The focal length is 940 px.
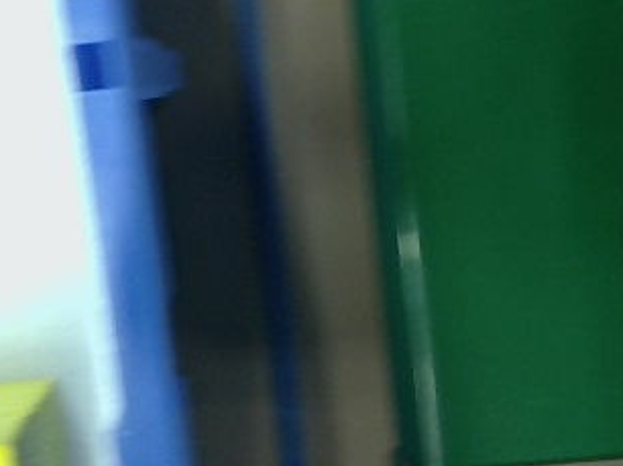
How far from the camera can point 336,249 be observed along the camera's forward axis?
338 millimetres

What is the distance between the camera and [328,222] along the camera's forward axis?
1.103 feet

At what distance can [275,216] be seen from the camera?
1.099 feet

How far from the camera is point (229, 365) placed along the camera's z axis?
0.34 m

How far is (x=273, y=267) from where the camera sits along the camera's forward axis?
0.34 meters

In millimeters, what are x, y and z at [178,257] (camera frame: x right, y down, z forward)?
(-48, 9, 336)

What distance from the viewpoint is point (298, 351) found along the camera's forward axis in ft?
1.13

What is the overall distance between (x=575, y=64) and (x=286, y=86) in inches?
3.89

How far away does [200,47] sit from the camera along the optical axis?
0.32 m

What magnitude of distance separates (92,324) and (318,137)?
10.0 cm

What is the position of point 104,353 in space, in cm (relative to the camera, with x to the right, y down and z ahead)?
(-6.8, 3.9, 31.0)

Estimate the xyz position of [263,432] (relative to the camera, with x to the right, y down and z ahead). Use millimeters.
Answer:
(-18, 72, 350)

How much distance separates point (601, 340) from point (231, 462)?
0.460ft

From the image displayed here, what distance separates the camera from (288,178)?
332 mm

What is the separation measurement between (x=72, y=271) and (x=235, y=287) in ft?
0.20

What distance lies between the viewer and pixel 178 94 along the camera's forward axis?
325 millimetres
